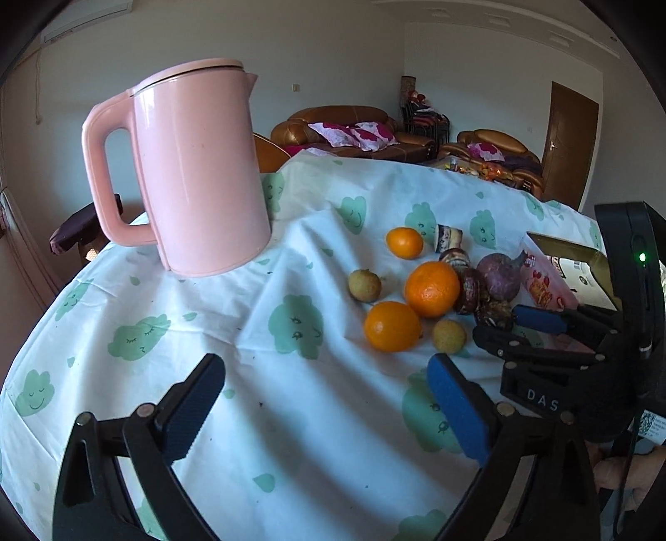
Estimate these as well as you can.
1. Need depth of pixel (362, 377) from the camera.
about 159 mm
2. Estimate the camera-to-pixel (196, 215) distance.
about 211 mm
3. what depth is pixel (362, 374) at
about 161 mm
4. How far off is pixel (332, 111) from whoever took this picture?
about 2398 mm
